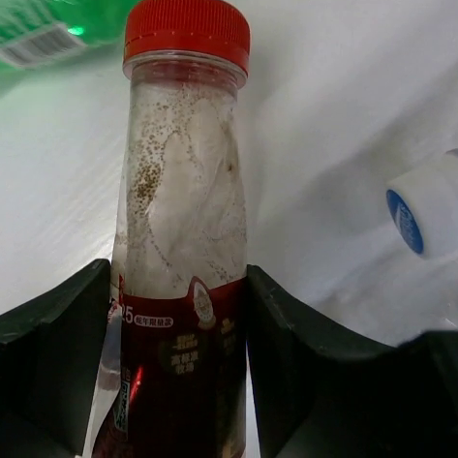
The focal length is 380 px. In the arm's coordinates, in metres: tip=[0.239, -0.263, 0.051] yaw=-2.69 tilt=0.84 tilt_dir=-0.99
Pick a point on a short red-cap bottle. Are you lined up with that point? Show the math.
Short red-cap bottle: at (184, 187)
Spot straight below the gripper: (176, 271)
Gap right in the picture ~ 0.009 m
Gap up in the picture ~ 0.031 m
Picture right, in the arm's axes = (cos(yaw), sin(yaw)) = (cos(-2.69), sin(-2.69)) = (-0.900, -0.436)
Picture up, in the arm's axes = (-sin(yaw), cos(yaw)) = (0.436, -0.900)
Move = gap right * picture right + gap up * picture up = 0.009 * (-0.900, -0.436) + 0.031 * (0.436, -0.900) = (0.005, -0.032) m
Goal = tip + move = (0.239, -0.263) + (0.005, -0.032) = (0.244, -0.295) m
Distance to move = sqrt(0.005**2 + (-0.032)**2) = 0.032 m
Lined up (within 0.02 m)? 0.032 >= 0.02, so no
